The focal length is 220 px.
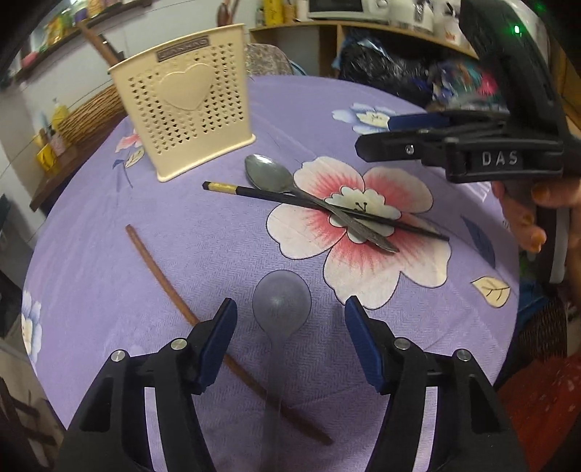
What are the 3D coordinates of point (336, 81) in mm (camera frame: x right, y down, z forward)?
(113, -408, 447)

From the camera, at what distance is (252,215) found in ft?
0.62

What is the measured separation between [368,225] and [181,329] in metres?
0.17

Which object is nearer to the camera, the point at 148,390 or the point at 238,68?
the point at 148,390

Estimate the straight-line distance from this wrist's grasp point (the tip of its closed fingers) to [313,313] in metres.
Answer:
0.02

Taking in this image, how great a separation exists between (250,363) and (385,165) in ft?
0.77

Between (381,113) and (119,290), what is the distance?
0.45 meters

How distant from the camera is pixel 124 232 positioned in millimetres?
186

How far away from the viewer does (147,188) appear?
0.744 ft

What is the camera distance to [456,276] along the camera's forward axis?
0.14 meters

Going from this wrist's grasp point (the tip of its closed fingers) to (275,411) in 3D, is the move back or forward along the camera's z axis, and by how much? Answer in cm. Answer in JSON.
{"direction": "back", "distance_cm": 2.8}

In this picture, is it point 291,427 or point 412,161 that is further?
point 412,161

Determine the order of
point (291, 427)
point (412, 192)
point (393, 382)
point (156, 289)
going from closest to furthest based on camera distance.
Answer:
1. point (393, 382)
2. point (291, 427)
3. point (156, 289)
4. point (412, 192)

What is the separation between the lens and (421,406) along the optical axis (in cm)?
4.4

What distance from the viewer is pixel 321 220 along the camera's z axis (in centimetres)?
18.4

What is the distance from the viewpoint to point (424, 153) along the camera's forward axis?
0.312 feet

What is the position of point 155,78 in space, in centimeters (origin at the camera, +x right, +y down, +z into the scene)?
(-11.5, -14.0, 12.3)

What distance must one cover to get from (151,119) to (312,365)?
0.23 metres

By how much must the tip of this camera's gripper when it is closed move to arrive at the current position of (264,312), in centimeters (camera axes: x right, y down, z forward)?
(-1.7, 1.0, 1.0)

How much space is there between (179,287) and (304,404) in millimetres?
119

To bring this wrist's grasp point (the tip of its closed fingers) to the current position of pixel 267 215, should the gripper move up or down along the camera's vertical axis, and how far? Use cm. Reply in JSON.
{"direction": "up", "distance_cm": 5.9}

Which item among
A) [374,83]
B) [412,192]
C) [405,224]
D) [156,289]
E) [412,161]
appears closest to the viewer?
[156,289]

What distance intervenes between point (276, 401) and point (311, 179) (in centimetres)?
19.1

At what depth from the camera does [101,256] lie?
17.0 cm

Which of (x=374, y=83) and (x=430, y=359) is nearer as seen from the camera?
(x=430, y=359)

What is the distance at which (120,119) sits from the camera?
48.9 cm

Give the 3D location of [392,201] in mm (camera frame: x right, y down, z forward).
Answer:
(96, -40, 194)
